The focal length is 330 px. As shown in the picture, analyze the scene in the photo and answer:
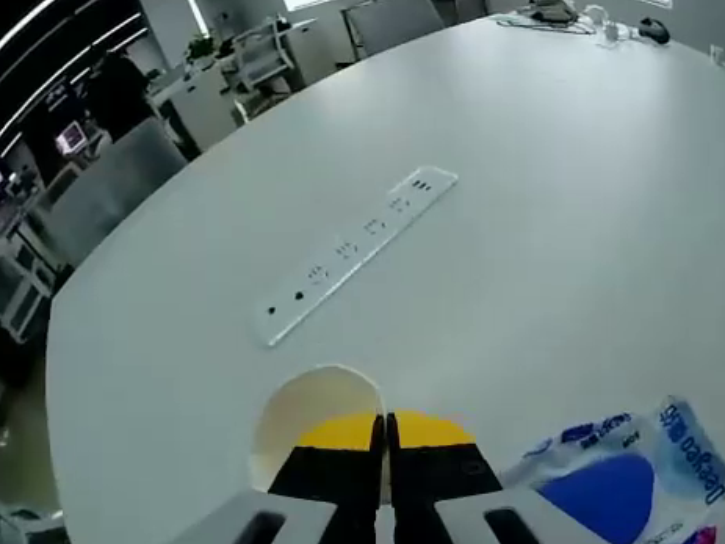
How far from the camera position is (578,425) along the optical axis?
18.3 cm

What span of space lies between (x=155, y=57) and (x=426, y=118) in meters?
5.616

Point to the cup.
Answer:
[315,417]

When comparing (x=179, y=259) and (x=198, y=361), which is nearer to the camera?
(x=198, y=361)

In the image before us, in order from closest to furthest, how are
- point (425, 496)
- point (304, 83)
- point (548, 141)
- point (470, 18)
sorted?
point (425, 496), point (548, 141), point (470, 18), point (304, 83)

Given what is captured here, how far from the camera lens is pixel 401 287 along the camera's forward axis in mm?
306

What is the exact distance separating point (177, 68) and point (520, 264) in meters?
5.249

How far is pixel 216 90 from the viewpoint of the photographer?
2372 millimetres

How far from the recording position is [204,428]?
0.870 feet

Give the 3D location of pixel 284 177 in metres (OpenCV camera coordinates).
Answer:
(-0.125, -0.147, 0.497)

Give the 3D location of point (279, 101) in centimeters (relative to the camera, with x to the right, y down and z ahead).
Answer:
(-85.7, -169.9, 293.9)

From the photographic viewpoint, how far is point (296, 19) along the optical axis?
318.7 cm

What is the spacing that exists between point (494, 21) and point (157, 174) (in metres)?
1.326

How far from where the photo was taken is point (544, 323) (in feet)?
0.792

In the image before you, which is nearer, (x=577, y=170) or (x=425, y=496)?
(x=425, y=496)

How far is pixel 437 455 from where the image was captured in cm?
8.1

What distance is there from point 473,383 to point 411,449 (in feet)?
0.541

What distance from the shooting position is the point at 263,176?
522 mm
